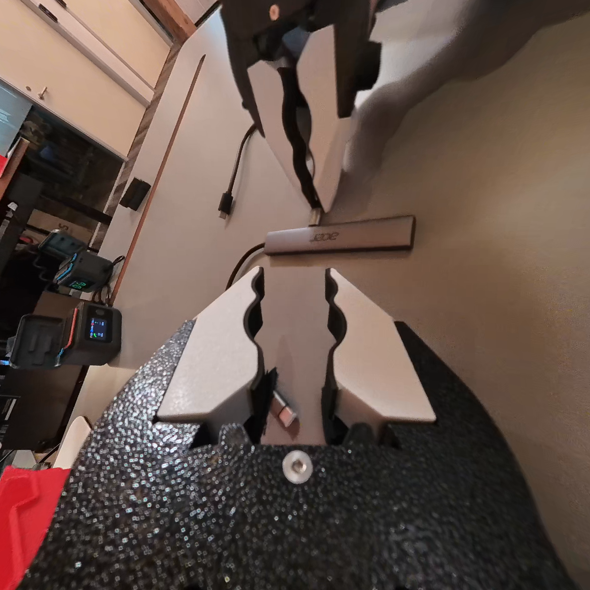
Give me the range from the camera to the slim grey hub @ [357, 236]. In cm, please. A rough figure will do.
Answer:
Looks like 17 centimetres.
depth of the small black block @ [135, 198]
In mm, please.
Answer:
Looks like 456 millimetres.
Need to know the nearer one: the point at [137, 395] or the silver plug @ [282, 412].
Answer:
The point at [137, 395] is closer.
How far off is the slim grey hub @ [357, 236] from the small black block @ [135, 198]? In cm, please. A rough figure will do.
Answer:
46 centimetres
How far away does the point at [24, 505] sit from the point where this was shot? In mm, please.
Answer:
About 130 millimetres from the camera.
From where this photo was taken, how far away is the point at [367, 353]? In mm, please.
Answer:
It's 80 millimetres away.
